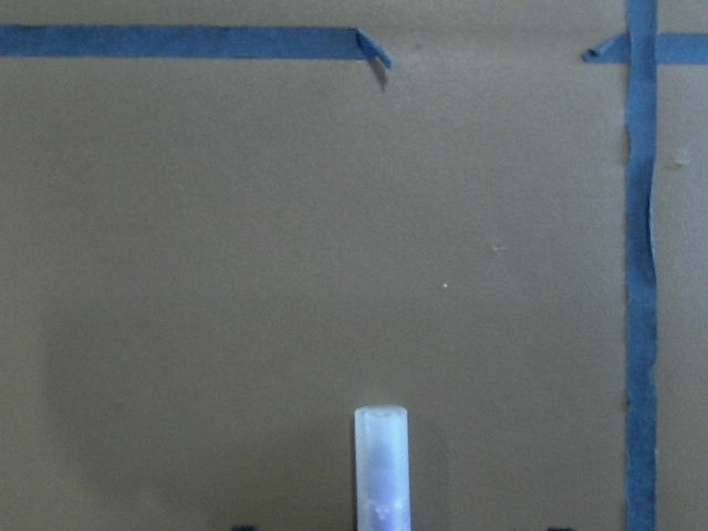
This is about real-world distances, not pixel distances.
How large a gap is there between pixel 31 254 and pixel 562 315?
0.549 feet

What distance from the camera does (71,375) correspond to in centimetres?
15.8

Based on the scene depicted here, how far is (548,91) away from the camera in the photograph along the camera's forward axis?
163mm

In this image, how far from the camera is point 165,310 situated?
0.522ft

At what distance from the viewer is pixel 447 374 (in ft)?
0.53

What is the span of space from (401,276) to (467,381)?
39 mm

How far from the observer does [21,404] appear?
0.16 m

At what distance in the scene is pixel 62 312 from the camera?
0.519ft

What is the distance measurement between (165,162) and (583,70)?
0.446ft

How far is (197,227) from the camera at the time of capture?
6.29 inches

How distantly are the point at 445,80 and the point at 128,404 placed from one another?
0.14 m

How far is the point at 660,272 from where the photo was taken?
0.536ft

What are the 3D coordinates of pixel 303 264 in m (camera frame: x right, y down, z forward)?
(-0.016, 0.000, 0.161)

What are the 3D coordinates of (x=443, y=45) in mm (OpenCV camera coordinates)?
(28, -69, 163)

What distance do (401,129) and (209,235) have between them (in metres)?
0.07

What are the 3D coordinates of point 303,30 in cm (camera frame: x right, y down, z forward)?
(-1.6, -7.4, 16.1)

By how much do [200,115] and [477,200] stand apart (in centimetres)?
9.1

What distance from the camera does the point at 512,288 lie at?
6.38 inches
